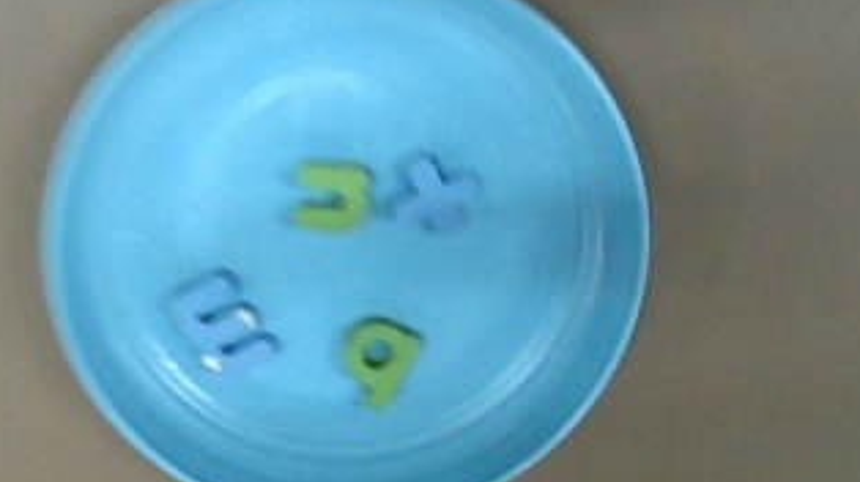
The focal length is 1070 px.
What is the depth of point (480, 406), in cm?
38.5
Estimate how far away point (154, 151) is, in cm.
36.0
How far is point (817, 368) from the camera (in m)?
0.398
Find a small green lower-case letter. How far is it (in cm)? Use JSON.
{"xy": [382, 349], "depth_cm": 38.4}
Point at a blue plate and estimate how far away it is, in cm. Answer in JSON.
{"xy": [346, 220], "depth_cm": 36.6}
